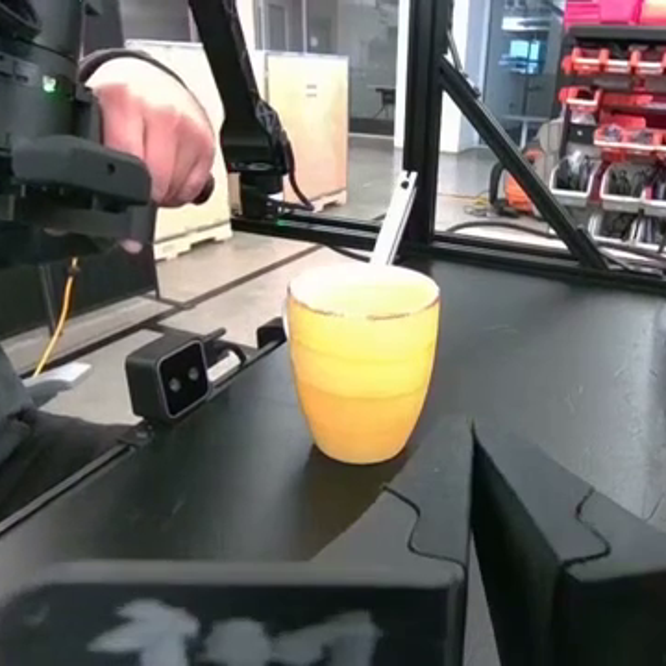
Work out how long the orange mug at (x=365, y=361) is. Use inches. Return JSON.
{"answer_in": 4.6}

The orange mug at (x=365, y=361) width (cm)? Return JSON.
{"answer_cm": 7.8}

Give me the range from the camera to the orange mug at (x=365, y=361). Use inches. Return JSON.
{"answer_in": 12.4}

